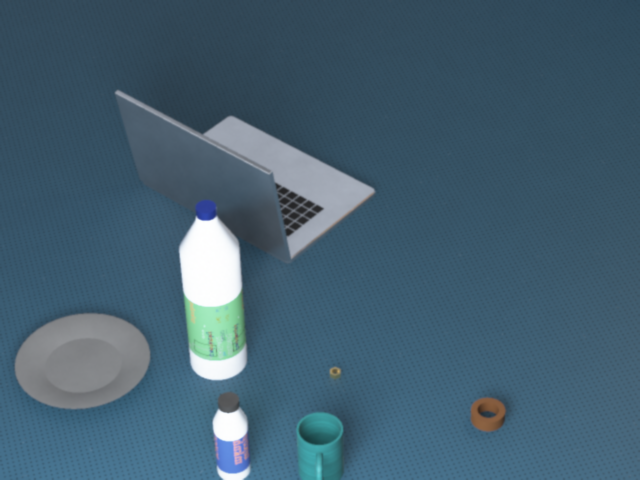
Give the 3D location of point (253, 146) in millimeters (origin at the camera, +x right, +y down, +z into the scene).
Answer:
(-117, -164, 3274)

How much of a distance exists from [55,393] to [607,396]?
83.7 centimetres

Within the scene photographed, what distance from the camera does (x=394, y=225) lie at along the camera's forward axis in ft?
10.245

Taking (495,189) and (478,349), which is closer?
(478,349)

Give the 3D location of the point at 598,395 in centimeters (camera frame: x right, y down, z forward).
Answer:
(42.1, 23.5, 281.5)

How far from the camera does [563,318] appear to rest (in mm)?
2943

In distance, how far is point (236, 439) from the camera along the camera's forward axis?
8.689ft

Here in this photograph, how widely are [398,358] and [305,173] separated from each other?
46.8 cm

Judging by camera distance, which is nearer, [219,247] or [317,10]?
[219,247]

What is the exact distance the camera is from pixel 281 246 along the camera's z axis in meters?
3.026

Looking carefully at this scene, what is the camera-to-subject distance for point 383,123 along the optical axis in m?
3.334

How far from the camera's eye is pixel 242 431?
8.682 ft

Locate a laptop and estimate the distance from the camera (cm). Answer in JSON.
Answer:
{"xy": [241, 180], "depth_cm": 296.8}

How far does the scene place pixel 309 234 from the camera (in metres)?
3.092

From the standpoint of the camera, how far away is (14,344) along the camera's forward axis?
2.930 m

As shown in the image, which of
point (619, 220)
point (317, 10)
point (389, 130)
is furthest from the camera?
point (317, 10)

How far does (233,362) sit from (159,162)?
0.442 meters

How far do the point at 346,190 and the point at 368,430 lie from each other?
54.7 cm
